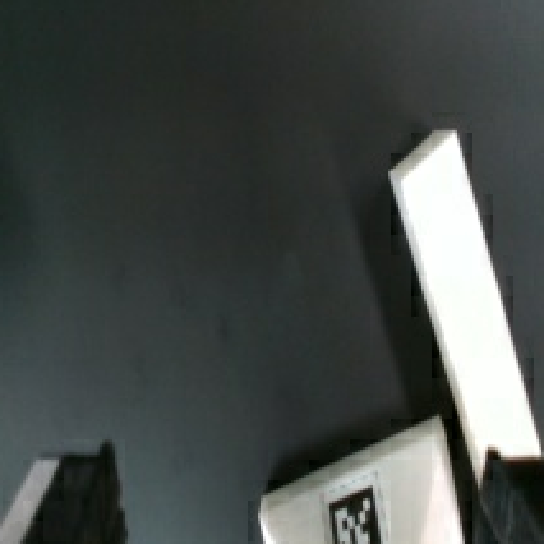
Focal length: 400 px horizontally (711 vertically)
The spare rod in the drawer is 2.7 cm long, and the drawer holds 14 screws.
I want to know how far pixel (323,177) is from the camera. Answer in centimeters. approx. 17.5 centimetres
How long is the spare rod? The spare rod is 2.7 cm long.
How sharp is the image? The image is rather soft and low in detail, with blocky compression marks around some edges.
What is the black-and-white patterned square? It looks like a printed fiducial marker, the kind a camera can detect.
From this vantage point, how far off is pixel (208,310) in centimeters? approx. 18.9 centimetres
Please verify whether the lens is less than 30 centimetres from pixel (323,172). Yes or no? yes
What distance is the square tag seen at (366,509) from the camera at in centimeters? approx. 17.3 centimetres
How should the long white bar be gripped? Close the jaws across its narrow width, keeping them clear of the white block next to it.
